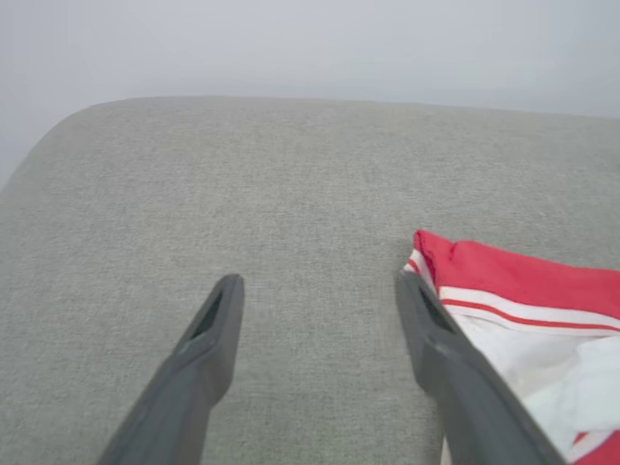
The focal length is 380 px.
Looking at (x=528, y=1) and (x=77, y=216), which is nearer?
(x=77, y=216)

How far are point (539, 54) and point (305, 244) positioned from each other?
0.48 m

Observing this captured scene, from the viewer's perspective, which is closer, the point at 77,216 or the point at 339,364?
the point at 339,364

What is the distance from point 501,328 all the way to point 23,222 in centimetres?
34.6

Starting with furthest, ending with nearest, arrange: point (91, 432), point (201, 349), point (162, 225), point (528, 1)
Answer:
1. point (528, 1)
2. point (162, 225)
3. point (91, 432)
4. point (201, 349)

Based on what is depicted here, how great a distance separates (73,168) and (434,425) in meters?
0.35

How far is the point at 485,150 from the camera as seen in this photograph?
0.34 metres

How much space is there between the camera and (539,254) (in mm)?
260

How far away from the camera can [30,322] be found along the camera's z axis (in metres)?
0.24

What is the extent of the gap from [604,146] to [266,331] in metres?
0.35

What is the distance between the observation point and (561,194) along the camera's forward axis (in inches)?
11.68

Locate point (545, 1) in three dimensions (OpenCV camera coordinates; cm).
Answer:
(30.2, -29.7, 46.3)

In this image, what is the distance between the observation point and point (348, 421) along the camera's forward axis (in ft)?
0.65

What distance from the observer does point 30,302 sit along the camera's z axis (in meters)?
0.25

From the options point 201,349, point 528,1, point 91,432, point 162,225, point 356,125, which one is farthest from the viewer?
point 528,1

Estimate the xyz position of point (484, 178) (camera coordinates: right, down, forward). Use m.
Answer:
(0.146, -0.045, 0.311)

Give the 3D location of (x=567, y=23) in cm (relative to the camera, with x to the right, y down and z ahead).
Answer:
(34.6, -28.1, 48.3)

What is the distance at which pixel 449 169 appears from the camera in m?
0.32

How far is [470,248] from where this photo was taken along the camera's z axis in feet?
0.76

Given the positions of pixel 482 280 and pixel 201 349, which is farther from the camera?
pixel 482 280

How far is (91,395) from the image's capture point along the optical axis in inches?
8.25

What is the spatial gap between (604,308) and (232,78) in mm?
502

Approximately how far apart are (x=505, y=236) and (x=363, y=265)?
109mm
